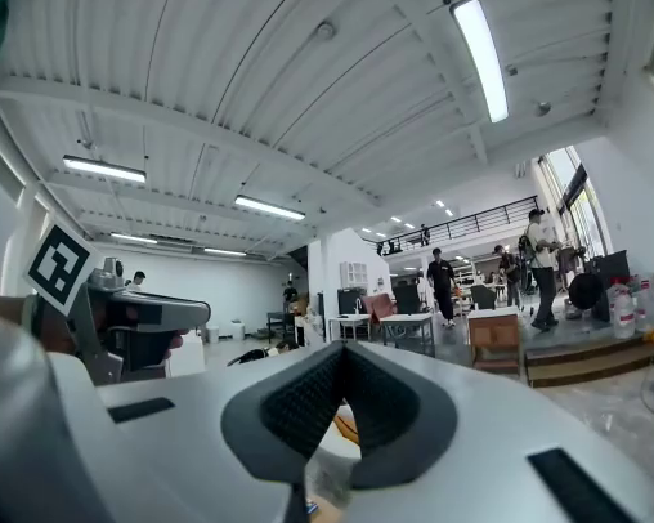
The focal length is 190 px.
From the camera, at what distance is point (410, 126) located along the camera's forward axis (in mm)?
1796

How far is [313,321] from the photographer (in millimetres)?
4350

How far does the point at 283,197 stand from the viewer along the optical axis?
11.205 feet

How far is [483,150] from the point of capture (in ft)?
5.87

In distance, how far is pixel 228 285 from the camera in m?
5.58

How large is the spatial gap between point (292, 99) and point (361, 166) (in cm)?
139.0

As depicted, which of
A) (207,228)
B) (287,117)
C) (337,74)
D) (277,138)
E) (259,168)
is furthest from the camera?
(207,228)

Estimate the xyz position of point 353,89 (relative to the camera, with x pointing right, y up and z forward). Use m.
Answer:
(0.208, 1.568, 1.386)

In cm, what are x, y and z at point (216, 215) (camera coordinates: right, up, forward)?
(-217.0, 86.2, 352.6)

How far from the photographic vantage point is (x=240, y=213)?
3.82m

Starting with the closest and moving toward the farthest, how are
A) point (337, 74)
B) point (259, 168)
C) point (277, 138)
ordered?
point (337, 74) < point (277, 138) < point (259, 168)

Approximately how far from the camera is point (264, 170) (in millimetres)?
2590

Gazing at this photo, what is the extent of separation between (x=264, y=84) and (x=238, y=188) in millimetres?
1945

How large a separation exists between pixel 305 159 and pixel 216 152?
1159mm

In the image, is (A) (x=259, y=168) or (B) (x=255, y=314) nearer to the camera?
(A) (x=259, y=168)

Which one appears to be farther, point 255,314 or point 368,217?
point 255,314

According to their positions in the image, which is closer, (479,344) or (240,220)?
(479,344)

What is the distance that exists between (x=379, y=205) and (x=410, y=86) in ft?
7.47

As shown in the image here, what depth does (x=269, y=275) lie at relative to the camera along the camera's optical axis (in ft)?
20.35

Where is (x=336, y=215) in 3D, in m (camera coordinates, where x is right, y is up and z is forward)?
(0.212, 1.037, 4.314)

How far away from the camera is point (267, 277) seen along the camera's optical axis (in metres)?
6.17

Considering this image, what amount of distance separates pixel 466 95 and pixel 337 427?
298.0 centimetres

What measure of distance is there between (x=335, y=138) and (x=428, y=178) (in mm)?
1757
